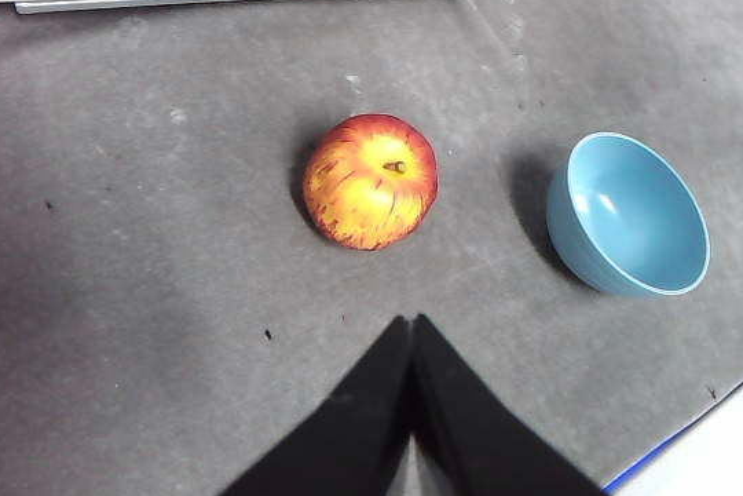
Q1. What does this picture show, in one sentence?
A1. It shows a robot gripper over a grey surface with a red and yellow apple and a blue bowl on it.

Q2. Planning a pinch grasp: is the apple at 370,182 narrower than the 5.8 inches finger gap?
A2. yes

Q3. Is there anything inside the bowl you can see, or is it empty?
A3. The bowl looks empty.

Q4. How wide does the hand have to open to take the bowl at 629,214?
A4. I'd put it at 4.5 inches.

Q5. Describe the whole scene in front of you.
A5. A red and yellow apple and a light blue bowl rest on a dull grey surface marked with small specks and pale smudges. My dark gripper fingers reach in from the bottom of the view. A strip of a pale, metallic-looking object shows along the top edge, and a white area with a blue line is visible in the bottom right corner.

